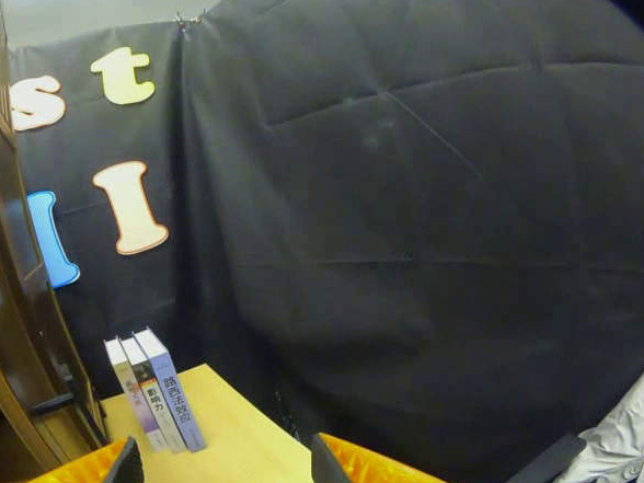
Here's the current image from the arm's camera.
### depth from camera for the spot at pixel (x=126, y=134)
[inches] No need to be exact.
38in from the camera.

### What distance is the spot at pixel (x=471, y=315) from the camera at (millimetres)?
Maybe 608mm.

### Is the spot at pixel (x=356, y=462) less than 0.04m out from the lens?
No

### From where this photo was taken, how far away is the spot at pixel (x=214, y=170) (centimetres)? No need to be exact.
100cm or so.

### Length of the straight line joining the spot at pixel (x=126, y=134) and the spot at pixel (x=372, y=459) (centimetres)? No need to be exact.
Roughly 118cm.

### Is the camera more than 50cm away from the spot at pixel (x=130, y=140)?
Yes

